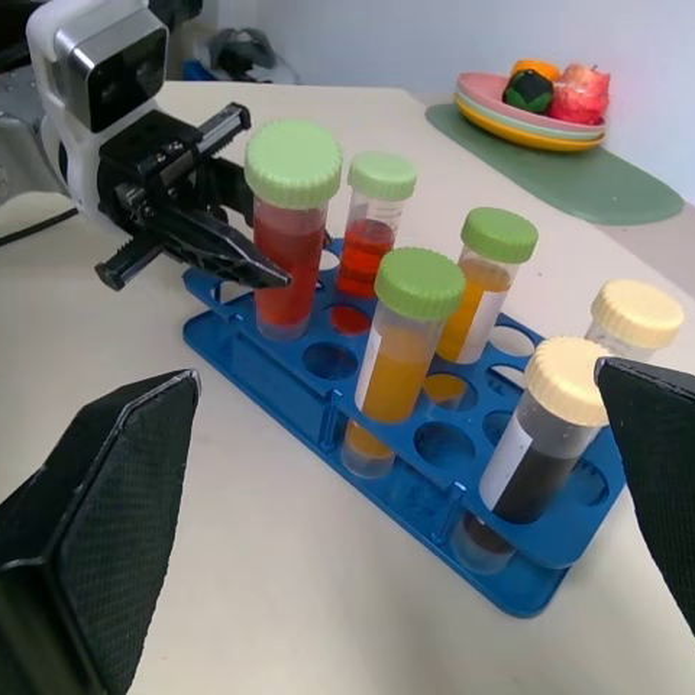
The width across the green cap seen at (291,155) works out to 3.8 cm.
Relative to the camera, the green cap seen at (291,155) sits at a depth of 22.5 cm.
